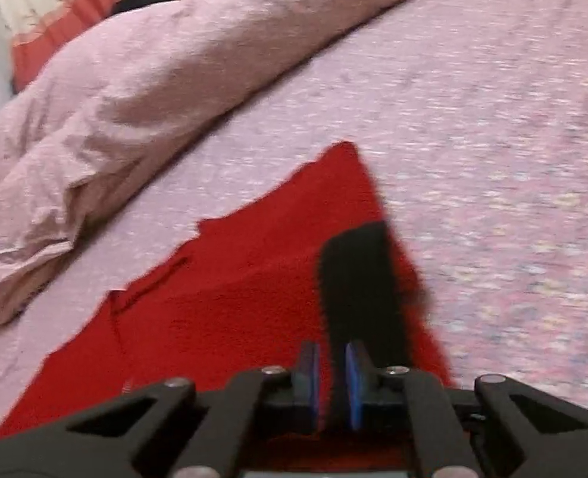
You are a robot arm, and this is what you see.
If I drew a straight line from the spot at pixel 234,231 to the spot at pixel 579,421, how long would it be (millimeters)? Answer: Just about 335 mm.
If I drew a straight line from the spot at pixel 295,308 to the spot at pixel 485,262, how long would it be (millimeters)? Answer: Just about 103 mm.
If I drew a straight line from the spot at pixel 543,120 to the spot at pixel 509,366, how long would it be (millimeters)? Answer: Just about 173 mm.
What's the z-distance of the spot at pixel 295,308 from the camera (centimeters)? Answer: It's roughly 23.3 cm from the lens.
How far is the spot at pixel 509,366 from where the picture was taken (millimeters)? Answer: It's about 172 mm away.
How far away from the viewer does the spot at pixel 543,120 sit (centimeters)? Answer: Somewhere near 25.3 cm.
